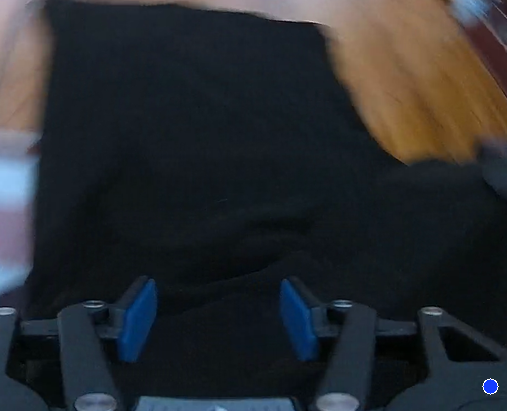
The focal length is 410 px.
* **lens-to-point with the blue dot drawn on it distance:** 6.2 centimeters.
